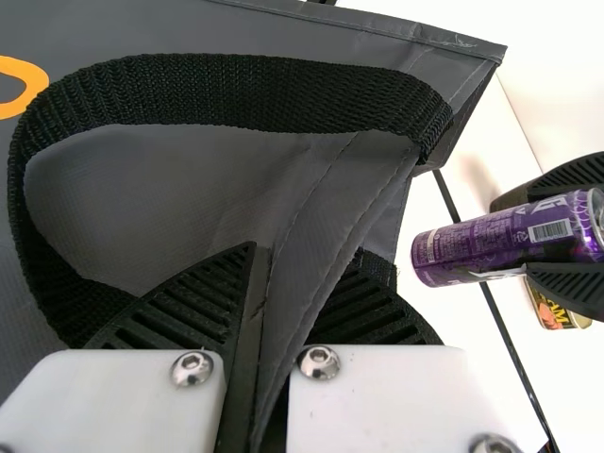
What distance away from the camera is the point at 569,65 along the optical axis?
0.645 metres

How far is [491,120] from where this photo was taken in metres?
0.684

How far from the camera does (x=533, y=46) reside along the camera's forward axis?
68.6 cm

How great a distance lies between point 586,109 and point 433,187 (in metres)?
0.345

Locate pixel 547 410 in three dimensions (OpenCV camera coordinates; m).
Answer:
(0.349, 0.269, 0.517)

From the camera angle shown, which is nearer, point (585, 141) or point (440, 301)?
point (440, 301)

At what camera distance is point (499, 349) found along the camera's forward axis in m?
0.507

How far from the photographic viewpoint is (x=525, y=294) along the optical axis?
57.2 cm

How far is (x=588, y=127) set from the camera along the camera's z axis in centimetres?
63.9

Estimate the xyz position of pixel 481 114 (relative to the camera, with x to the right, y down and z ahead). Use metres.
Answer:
(0.332, -0.196, 0.674)

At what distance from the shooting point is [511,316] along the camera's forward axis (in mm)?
541

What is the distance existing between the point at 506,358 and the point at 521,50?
0.574m

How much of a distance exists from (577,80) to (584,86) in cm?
1.7

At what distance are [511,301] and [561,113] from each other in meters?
0.374

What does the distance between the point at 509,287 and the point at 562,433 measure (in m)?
0.209

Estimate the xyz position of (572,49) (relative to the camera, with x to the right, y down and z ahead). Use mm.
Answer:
(473, -300, 638)

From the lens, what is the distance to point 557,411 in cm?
52.4

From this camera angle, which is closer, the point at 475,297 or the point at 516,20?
the point at 475,297

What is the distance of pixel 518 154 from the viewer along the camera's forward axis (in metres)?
0.694

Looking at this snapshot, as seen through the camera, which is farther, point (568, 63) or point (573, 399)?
point (568, 63)

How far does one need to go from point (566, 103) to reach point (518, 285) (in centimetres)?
35.5
